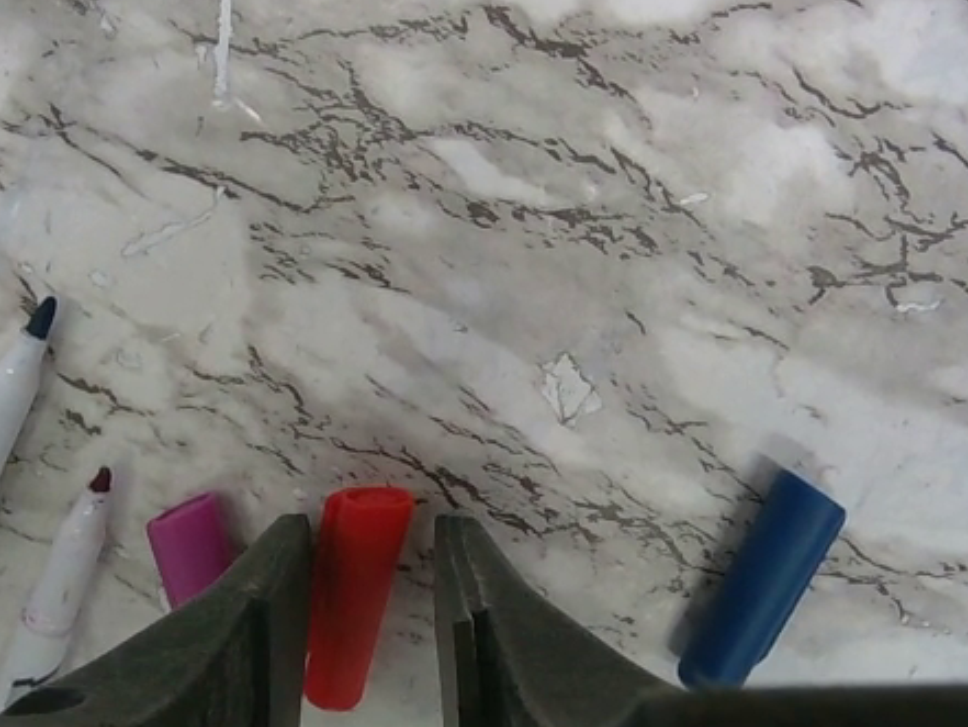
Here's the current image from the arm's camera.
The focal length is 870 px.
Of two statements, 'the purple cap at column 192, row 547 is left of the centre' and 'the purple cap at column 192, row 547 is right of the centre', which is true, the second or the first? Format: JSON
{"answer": "the first"}
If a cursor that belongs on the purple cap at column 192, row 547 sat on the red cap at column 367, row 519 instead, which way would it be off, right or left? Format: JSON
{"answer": "right"}
